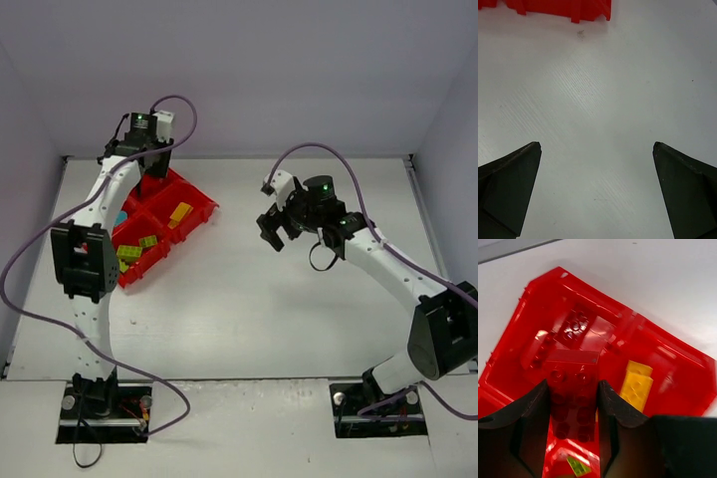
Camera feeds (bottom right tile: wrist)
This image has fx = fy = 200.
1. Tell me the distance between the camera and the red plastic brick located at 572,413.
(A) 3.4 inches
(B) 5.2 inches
(B)
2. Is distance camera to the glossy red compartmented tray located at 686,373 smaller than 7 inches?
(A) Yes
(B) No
(B)
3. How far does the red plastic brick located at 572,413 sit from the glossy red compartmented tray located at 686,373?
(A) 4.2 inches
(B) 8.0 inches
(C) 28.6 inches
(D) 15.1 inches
(B)
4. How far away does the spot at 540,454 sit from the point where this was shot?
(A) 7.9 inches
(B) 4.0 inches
(B)
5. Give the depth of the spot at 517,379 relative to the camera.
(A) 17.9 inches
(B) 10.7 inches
(B)
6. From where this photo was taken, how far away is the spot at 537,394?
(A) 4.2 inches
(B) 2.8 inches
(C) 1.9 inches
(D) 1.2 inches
(A)
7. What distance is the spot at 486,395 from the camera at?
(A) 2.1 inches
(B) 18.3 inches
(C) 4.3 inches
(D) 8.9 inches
(D)
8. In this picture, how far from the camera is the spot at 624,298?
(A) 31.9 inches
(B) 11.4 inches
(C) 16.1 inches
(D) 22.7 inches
(B)
